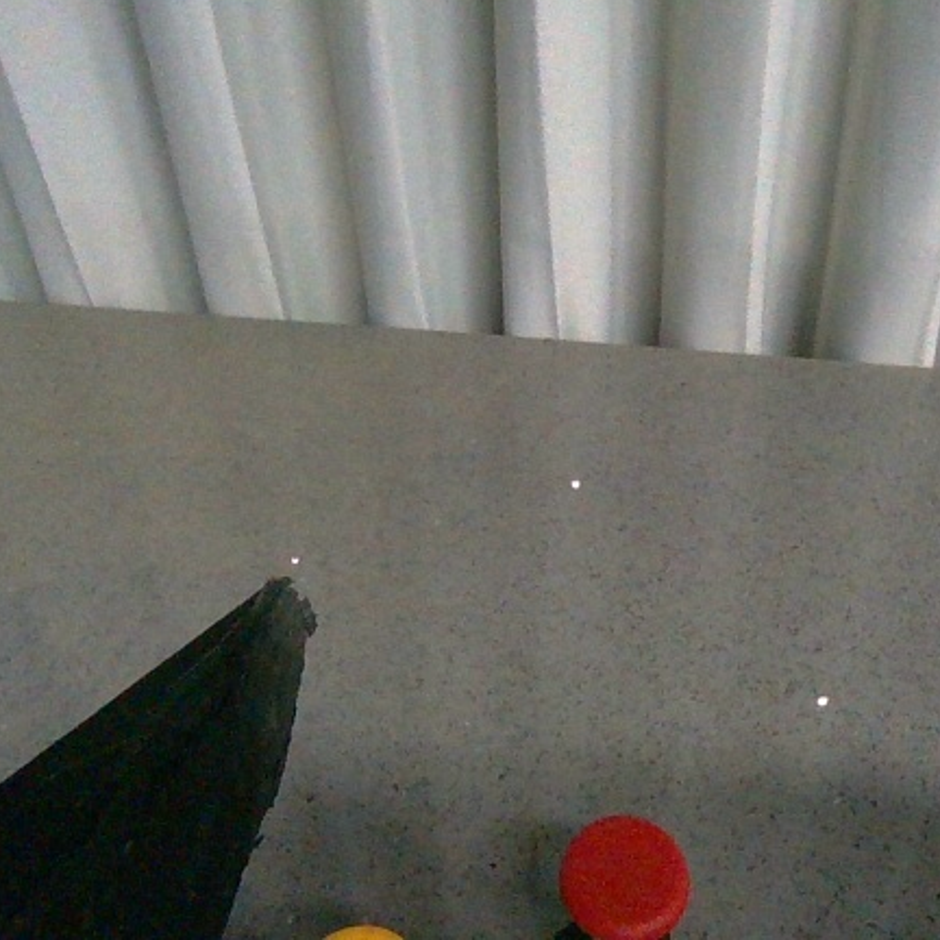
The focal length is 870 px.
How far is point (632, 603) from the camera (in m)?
0.450
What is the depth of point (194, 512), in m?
0.523
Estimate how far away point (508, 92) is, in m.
0.609
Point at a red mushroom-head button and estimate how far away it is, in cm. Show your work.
Pixel: (625, 877)
Edge pixels: (558, 876), (690, 876)
Apparent size = 690 − 558 = 132 px
Actual size ≈ 3.8 cm
Distance from the camera = focal length × actual size ÷ apparent size = 870 × 3.8 ÷ 132 = 25.0 cm
